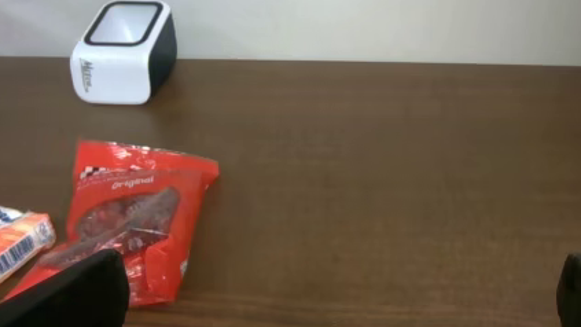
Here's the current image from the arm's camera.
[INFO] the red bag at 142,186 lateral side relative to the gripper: left
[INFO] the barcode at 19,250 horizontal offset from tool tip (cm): left: 21.4
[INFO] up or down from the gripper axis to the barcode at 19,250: down
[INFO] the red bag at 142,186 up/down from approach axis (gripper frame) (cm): down: 11.7
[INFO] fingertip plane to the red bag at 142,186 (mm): 204
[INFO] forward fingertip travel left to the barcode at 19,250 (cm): 15.4
